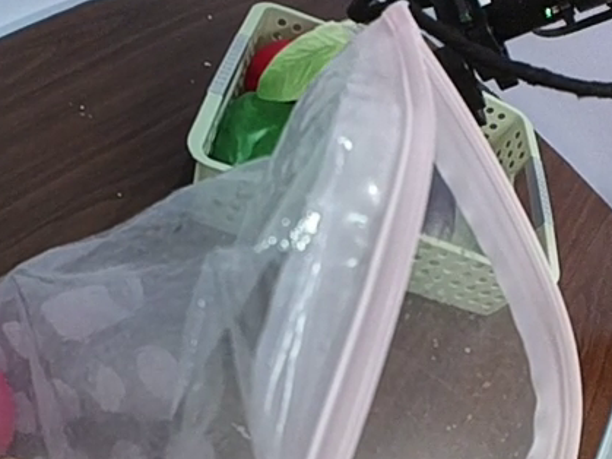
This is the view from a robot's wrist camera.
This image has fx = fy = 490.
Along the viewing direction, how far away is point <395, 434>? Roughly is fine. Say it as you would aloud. thirty-two centimetres
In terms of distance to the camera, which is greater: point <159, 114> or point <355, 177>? point <159, 114>
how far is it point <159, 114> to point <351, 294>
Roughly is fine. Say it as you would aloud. thirty-seven centimetres
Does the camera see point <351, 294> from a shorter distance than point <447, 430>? yes
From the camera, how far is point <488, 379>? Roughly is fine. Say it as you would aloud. thirty-six centimetres
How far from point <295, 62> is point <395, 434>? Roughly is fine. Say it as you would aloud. twenty-seven centimetres
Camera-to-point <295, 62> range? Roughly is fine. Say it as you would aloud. thirty-four centimetres
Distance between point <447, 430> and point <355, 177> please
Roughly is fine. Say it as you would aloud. thirty centimetres
